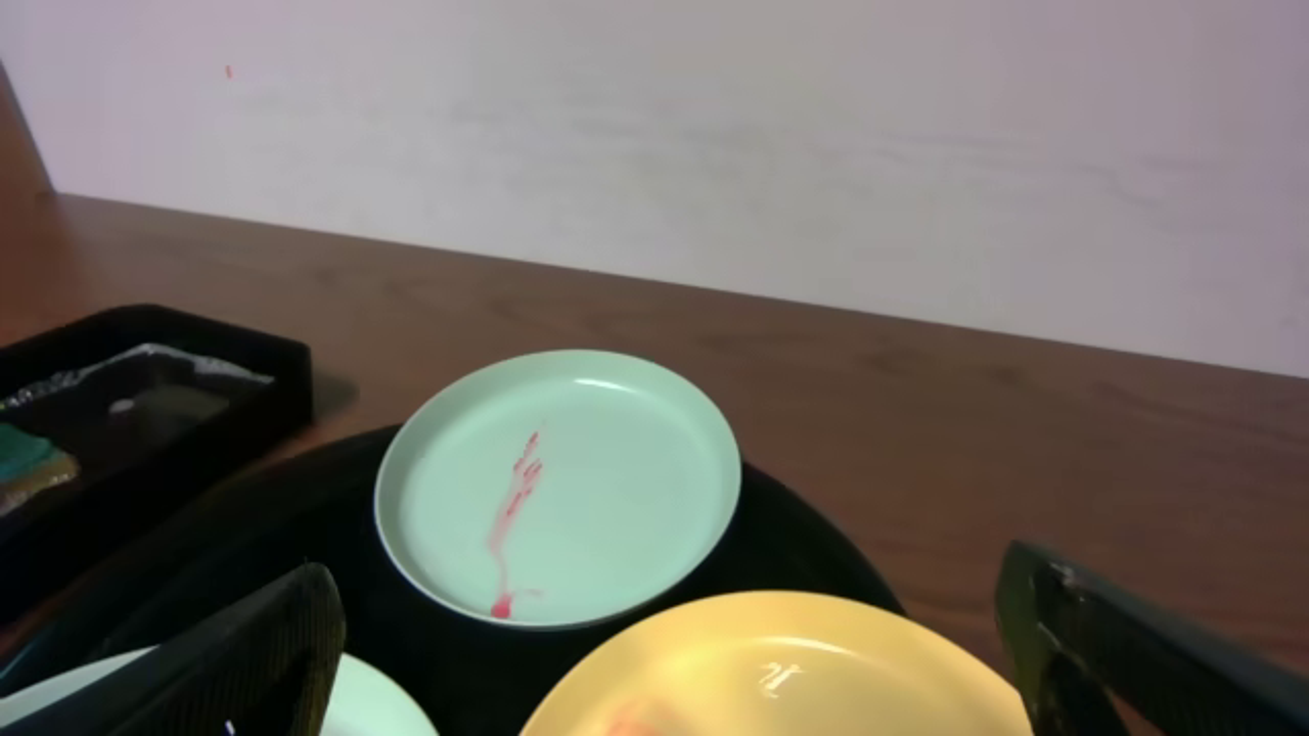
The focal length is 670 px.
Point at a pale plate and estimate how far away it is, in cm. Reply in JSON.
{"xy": [561, 473], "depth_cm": 35.4}
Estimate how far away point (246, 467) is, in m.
0.379
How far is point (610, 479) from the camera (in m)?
0.352
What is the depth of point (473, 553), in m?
0.317
